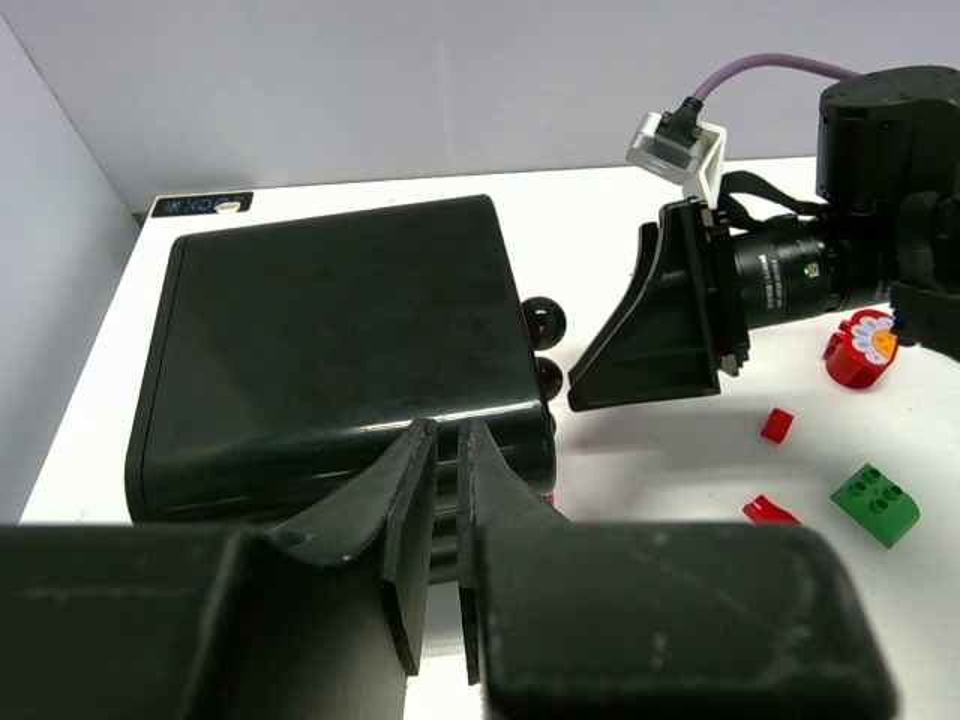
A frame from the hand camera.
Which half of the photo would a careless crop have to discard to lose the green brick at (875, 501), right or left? Right
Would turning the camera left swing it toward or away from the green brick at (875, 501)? Away from
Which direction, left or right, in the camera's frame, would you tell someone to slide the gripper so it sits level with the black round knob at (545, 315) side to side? Right
